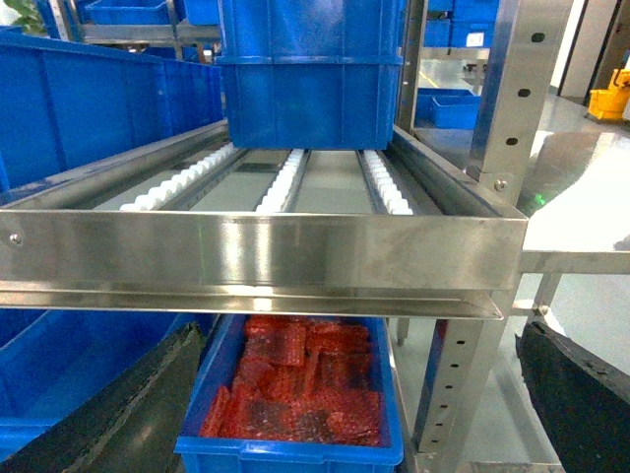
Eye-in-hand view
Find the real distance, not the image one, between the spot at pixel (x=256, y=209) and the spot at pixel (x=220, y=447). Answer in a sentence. The spot at pixel (x=220, y=447) lies at a distance from the spot at pixel (x=256, y=209) of about 364 millimeters.
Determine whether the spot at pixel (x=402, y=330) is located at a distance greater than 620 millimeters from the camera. yes
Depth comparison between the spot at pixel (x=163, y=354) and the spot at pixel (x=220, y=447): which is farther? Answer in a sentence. Measured from the camera, the farther of the spot at pixel (x=163, y=354) and the spot at pixel (x=220, y=447) is the spot at pixel (x=220, y=447).
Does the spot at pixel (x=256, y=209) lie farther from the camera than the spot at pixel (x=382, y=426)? no
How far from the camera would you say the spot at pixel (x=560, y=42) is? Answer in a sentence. The z-distance from the camera to the spot at pixel (x=560, y=42) is 362 millimeters.
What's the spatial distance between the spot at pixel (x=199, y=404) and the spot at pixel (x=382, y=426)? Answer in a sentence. Between the spot at pixel (x=199, y=404) and the spot at pixel (x=382, y=426), the distance is 307 millimeters.
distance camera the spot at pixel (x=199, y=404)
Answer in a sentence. The camera depth at the spot at pixel (x=199, y=404) is 665 millimeters.
